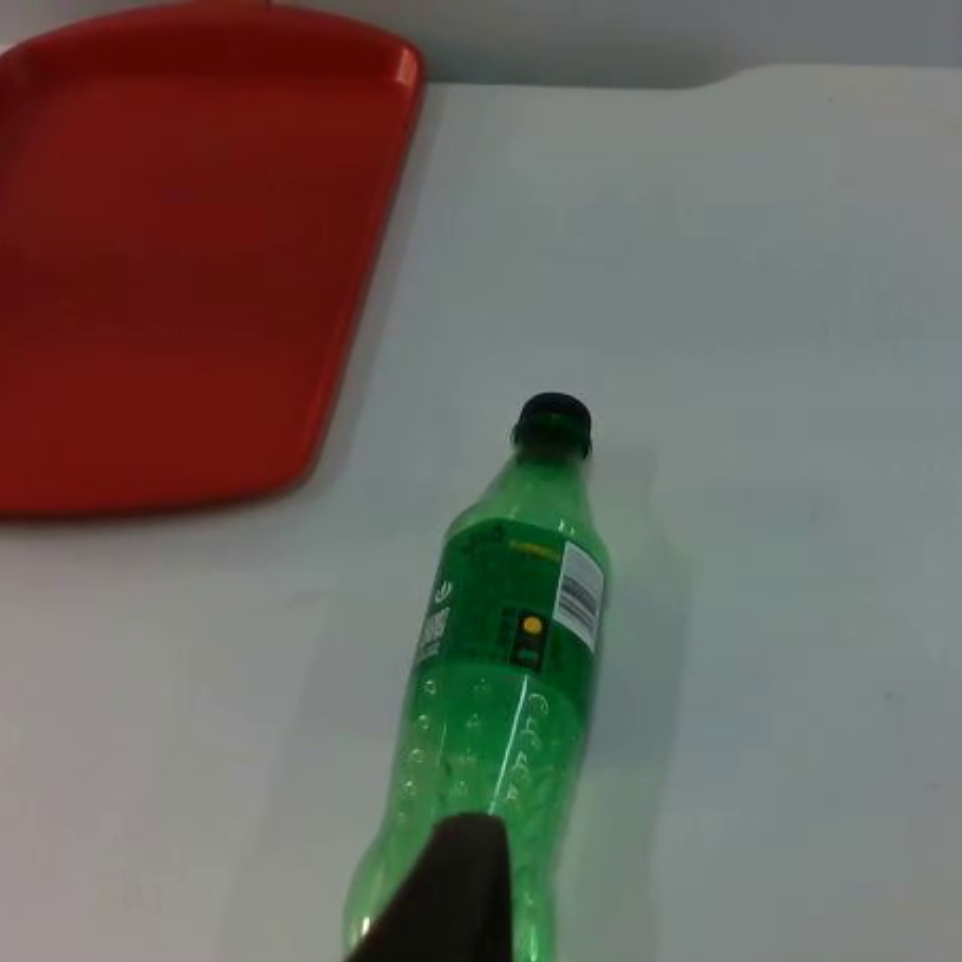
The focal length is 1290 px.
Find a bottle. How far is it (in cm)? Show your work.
Position in the image: (500, 680)
Endpoints: (409, 686), (590, 713)
Size in the image = sqrt((590 - 409)**2 + (713 - 686)**2) = 183 px
Real size ~ 5.9 cm
Distance = focal length * real size / size in the image = 1290 * 5.9 / 183 = 41.6 cm
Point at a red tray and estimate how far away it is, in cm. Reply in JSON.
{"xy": [136, 228], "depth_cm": 66.1}
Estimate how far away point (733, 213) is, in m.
0.65
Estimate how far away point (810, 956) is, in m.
0.40
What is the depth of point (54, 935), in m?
0.42
